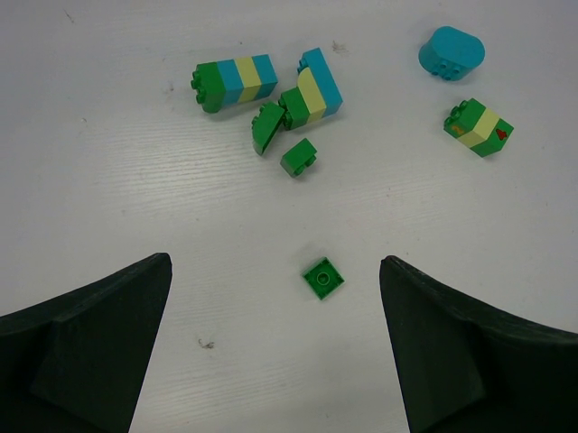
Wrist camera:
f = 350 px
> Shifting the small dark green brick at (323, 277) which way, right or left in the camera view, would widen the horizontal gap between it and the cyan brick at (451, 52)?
Left
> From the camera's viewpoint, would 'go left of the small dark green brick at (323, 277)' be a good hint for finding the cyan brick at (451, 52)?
No
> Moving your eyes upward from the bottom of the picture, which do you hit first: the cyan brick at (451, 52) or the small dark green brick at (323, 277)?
The small dark green brick
